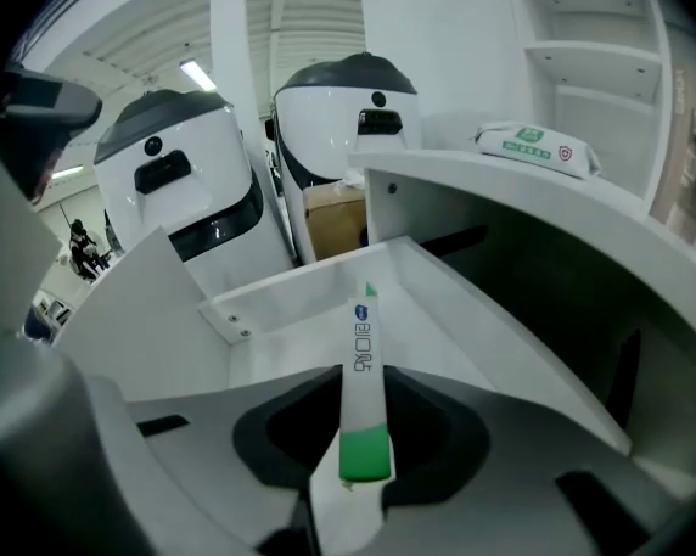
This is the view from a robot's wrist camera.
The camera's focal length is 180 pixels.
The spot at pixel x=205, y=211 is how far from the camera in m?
0.468

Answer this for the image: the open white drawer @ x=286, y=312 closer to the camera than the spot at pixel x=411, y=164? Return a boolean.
False

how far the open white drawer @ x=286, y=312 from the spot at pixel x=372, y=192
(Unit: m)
0.201

